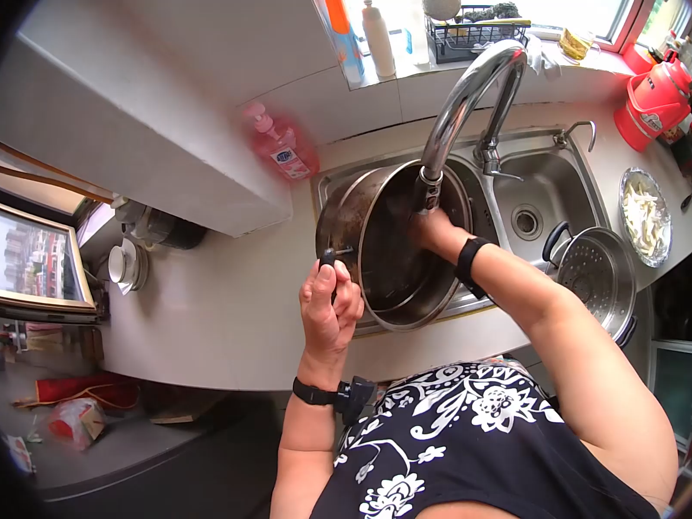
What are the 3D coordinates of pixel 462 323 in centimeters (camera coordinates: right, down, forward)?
(24.6, 13.9, 52.0)

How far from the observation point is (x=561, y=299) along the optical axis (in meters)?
0.221

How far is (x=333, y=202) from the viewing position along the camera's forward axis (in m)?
0.403

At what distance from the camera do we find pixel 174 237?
0.590 meters

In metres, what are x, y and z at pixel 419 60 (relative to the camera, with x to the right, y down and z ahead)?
(0.151, -0.426, 0.437)

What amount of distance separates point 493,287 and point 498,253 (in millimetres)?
45

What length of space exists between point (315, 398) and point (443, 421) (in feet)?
0.547

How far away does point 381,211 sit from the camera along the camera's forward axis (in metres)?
0.505

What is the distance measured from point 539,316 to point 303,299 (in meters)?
0.286

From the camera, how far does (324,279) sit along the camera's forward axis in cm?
28.5

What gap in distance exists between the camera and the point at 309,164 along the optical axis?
0.602m

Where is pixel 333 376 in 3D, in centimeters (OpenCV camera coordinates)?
(-1.9, 15.5, 33.0)

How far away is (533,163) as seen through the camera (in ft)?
1.985

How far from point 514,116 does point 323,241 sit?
0.624 metres

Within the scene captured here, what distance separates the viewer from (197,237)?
638 mm

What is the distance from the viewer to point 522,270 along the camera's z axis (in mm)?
276

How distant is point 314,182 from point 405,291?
354 millimetres

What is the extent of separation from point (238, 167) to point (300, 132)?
0.175m
